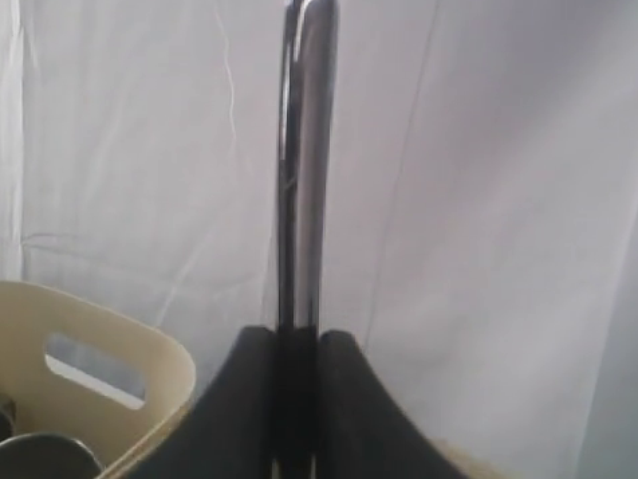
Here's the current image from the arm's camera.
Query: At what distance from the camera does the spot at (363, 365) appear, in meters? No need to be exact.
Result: 0.10 m
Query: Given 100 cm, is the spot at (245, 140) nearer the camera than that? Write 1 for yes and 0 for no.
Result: 1
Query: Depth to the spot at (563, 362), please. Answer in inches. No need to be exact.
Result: 18 in
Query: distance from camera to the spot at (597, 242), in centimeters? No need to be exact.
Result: 43 cm
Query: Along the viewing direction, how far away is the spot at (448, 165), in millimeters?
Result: 458 mm
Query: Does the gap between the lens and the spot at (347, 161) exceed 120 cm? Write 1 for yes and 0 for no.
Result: 0
